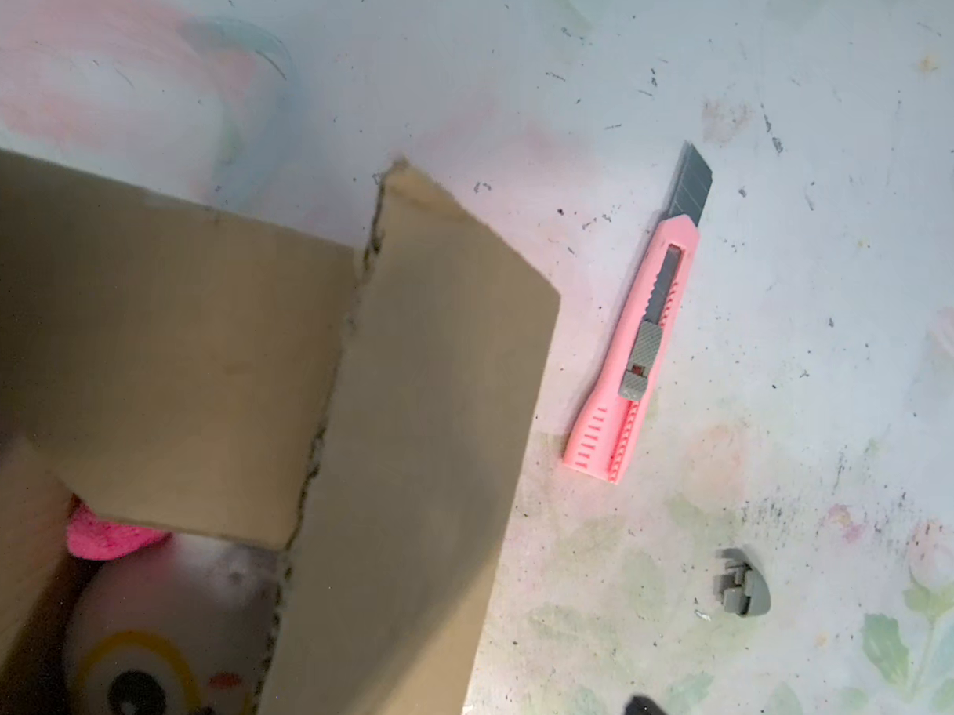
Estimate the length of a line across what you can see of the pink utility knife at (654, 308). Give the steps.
Actual span: about 17.2 cm
Edge pixels: (589, 474), (710, 169)
Span in pixels = sqrt((710 - 589)^2 + (474 - 169)^2) = 328 px
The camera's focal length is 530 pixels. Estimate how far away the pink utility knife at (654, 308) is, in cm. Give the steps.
Depth = focal length * actual span / span in pixels = 530 * 17.2 / 328 = 27.8 cm
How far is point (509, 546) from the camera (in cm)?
30.2
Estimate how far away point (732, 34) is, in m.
0.29
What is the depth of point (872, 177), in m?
0.31
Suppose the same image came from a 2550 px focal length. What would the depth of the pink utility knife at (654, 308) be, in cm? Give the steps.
Depth = focal length * actual span / span in pixels = 2550 * 17.2 / 328 = 133.7 cm
